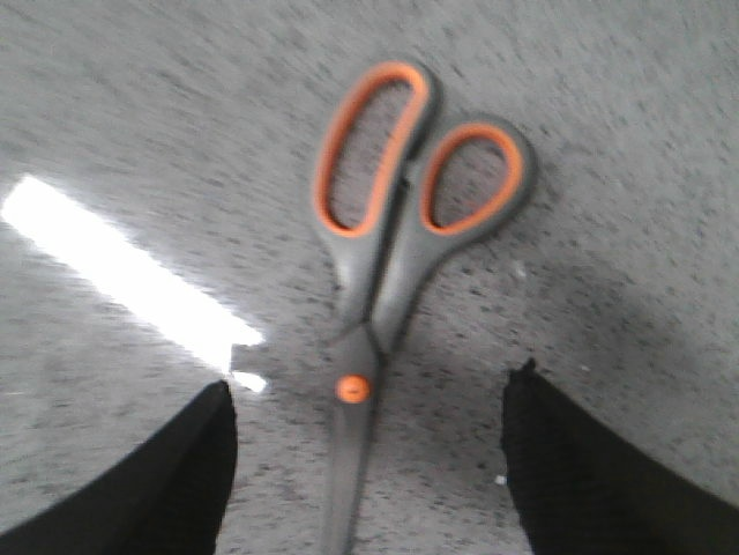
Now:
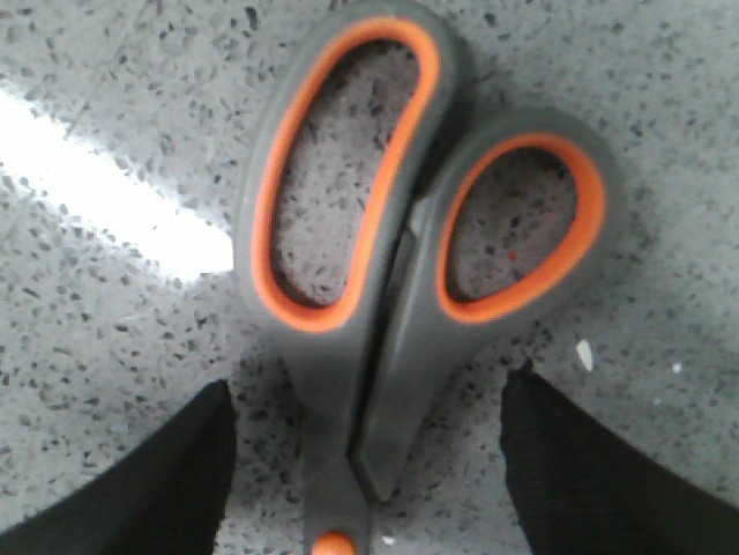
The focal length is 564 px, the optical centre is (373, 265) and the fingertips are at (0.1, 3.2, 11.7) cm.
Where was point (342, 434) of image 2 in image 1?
[362, 306]
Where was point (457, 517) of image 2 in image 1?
[437, 378]
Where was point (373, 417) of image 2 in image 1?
[381, 295]
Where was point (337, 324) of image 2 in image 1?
[361, 233]
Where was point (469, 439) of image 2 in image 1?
[444, 323]
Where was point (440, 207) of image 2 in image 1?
[425, 166]
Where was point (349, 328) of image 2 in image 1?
[367, 235]
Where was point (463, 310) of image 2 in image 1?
[437, 228]
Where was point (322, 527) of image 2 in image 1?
[346, 373]
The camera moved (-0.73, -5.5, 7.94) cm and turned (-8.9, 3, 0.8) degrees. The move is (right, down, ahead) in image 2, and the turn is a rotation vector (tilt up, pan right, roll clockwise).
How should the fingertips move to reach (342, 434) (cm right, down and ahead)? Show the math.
Match in image 1: (362, 306)
Lens distortion: small
Corrected for the turn = (362, 306) rotated by (8.9, -3, -0.8) degrees = (332, 219)
Shift in y = 219 - 434 = -215 px
Pixels from centre = 219 - 265 = -46 px
Depth = (focal length * move down - pixels from centre * move ahead) / shift = (564 * (-5.5) - (-46) * 7.94) / (-215) = (-3102 - (-365.24)) / (-215) = -2736.76 / (-215) = 12.7 cm
Right of the camera = (x - centre x) * depth / focal length = (342 - 373) * 12.7 / 564 = -0.7 cm
Down from the camera = (y - centre y) * depth / focal length = (434 - 265) * 12.7 / 564 = 3.8 cm
From the fingertips = (right, down, depth) - fingertips = (-0.7, 3.8, 12.7) - (0.1, 3.2, 11.7) = (-0.8, 0.6, 1.0) cm
Between the fingers? maybe
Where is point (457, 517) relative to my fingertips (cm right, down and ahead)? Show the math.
Match in image 1: (437, 378)
Lens distortion: small
Corrected for the turn = (437, 378) rotated by (8.9, -3, -0.8) degrees = (407, 288)
Shift in y = 288 - 517 = -229 px
Pixels from centre = 288 - 265 = 23 px
Depth = (focal length * move down - pixels from centre * move ahead) / shift = (564 * (-5.5) - 23 * 7.94) / (-229) = (-3102 - 182.62) / (-229) = -3284.62 / (-229) = 14.3 cm
Right of the camera = (x - centre x) * depth / focal length = (457 - 373) * 14.3 / 564 = 2.1 cm
Down from the camera = (y - centre y) * depth / focal length = (517 - 265) * 14.3 / 564 = 6.4 cm
From the fingertips = (right, down, depth) - fingertips = (2.1, 6.4, 14.3) - (0.1, 3.2, 11.7) = (2.0, 3.2, 2.6) cm
Between the fingers? no
